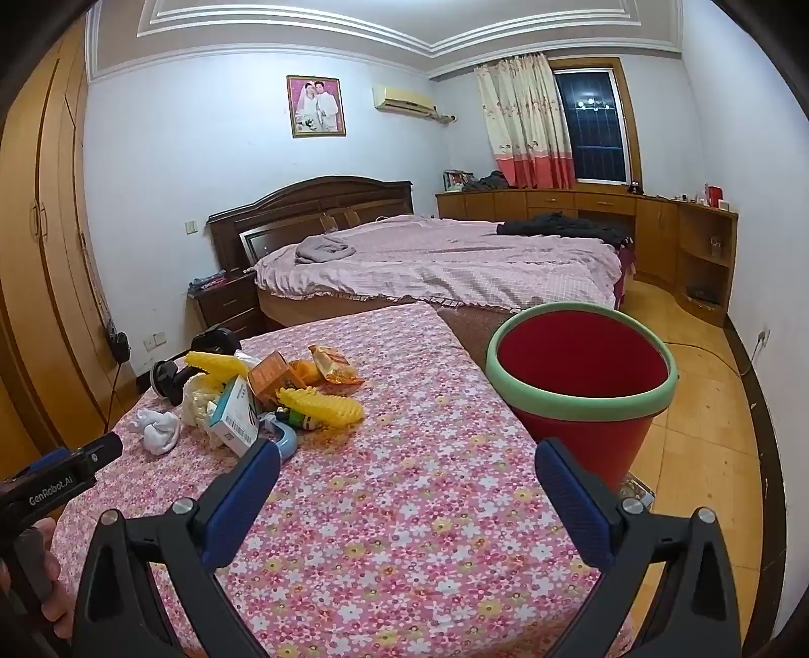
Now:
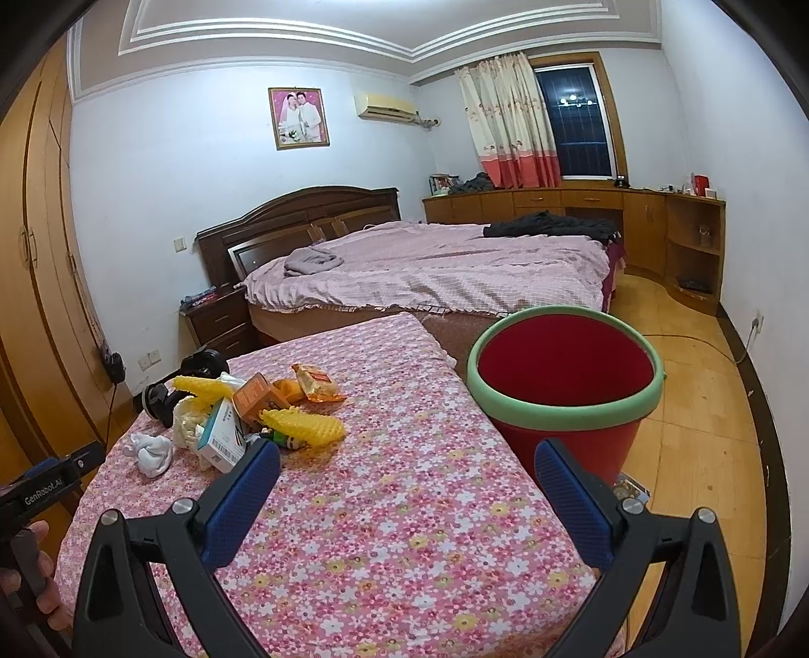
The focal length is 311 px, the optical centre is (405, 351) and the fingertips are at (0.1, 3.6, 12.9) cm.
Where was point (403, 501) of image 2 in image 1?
[425, 484]
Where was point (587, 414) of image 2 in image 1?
[604, 406]
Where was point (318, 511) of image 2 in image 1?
[336, 493]
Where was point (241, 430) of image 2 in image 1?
[255, 409]
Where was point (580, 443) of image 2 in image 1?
[595, 435]
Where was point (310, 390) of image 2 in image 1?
[328, 371]
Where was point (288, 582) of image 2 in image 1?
[304, 566]
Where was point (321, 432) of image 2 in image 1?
[341, 413]
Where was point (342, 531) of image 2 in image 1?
[361, 513]
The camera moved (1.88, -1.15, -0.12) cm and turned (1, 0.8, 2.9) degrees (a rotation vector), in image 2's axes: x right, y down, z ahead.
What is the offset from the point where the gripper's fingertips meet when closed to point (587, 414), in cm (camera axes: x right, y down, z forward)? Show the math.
Match in image 1: (604, 406)
Lens distortion: too large to triangulate
Depth ≈ 22.8 cm
Right of the camera ≈ 15.5 cm
Down from the camera ≈ 5.3 cm
From the fingertips = (right, down, depth) - fingertips = (15.5, 5.3, 22.8) - (0.1, 3.6, 12.9) = (15.4, 1.7, 9.9) cm
Between the fingers? no
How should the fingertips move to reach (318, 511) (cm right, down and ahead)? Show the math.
Match in image 1: (336, 493)
Lens distortion: too large to triangulate
Depth ≈ 22.0 cm
Right of the camera ≈ -7.1 cm
Down from the camera ≈ 12.9 cm
From the fingertips = (right, down, depth) - fingertips = (-7.1, 12.9, 22.0) - (0.1, 3.6, 12.9) = (-7.2, 9.3, 9.1) cm
Between the fingers? no
